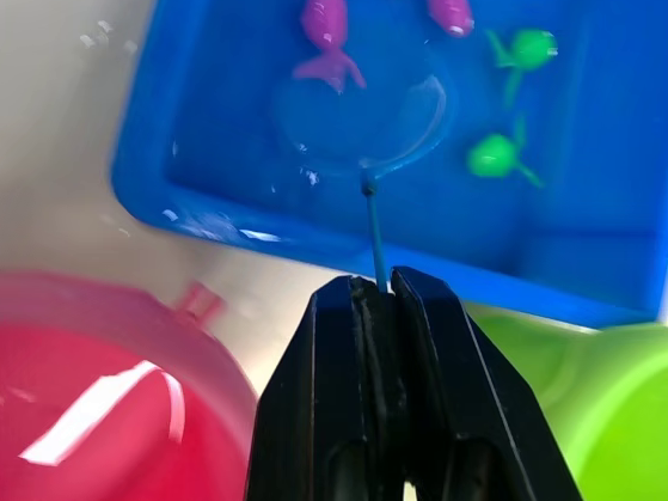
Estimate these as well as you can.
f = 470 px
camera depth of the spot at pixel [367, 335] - 71 millimeters
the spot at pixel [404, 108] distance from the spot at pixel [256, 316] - 103 millimeters
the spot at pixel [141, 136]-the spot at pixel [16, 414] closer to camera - the spot at pixel [141, 136]
